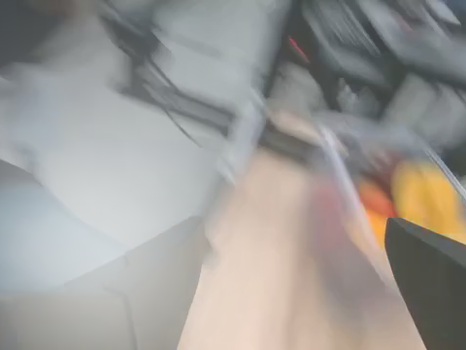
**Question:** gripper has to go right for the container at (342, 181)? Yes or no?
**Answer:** Yes

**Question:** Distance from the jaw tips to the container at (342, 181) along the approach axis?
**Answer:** Around 23.1 cm

